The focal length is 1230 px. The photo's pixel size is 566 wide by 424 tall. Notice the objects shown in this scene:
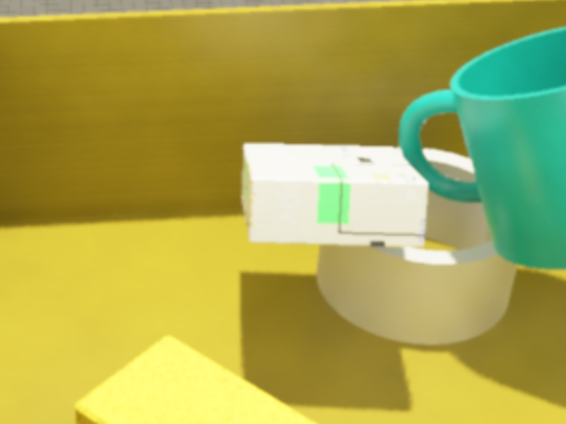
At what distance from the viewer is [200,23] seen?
59.4 cm

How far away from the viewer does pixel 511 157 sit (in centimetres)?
51.8

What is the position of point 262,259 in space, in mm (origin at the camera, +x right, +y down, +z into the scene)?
(-11, 24, 630)

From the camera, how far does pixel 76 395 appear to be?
539 millimetres

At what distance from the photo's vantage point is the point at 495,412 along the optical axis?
55.5 cm

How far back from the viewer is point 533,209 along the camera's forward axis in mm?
524

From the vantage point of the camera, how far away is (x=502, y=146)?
0.519 meters

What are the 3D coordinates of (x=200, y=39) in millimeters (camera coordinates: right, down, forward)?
(-40, -84, 599)

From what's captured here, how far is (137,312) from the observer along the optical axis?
0.588 m

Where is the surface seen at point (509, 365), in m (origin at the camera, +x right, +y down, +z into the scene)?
(0.102, 0.070, 0.581)

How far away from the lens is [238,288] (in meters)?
0.609

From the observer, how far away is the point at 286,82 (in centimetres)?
62.3
